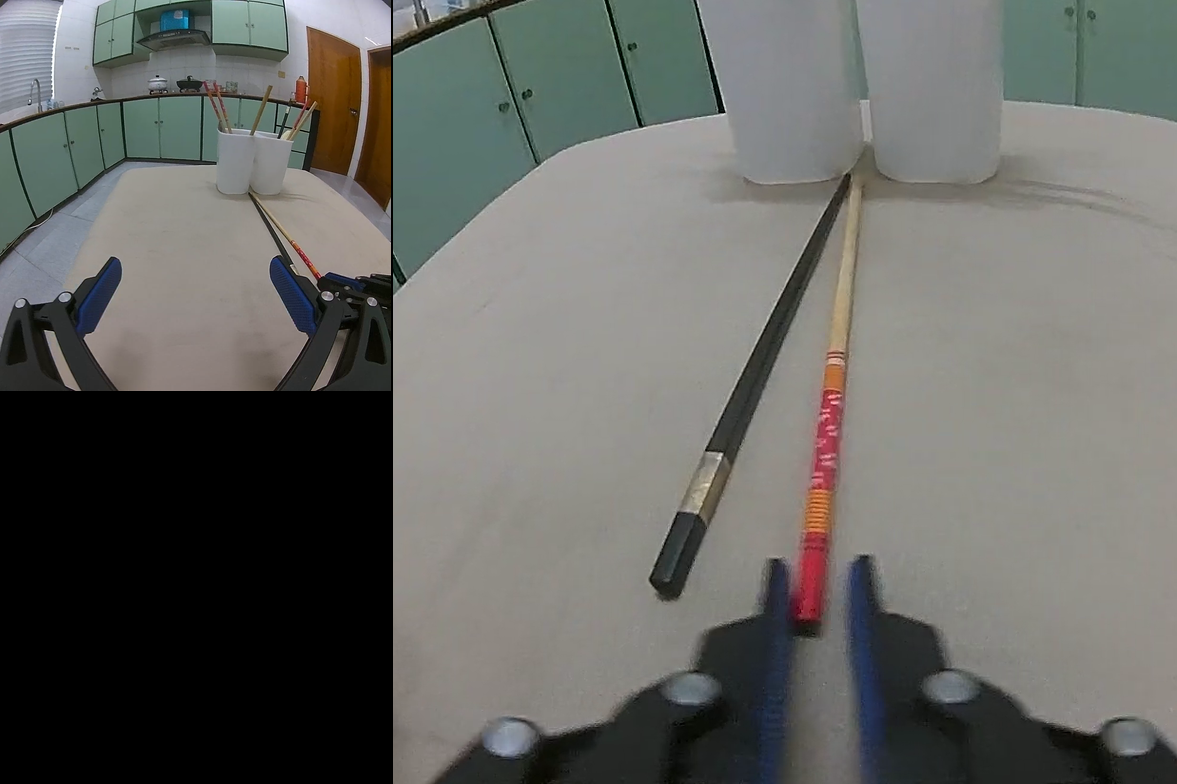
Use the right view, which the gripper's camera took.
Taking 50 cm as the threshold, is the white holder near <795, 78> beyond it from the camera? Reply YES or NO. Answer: NO
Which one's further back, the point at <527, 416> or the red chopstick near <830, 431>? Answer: the point at <527, 416>
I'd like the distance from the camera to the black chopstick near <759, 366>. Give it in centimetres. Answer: 19 cm
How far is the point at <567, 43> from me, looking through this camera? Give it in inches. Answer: 55 in
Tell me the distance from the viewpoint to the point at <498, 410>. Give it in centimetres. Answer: 20 cm
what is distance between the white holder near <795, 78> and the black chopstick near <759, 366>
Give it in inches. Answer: 6 in
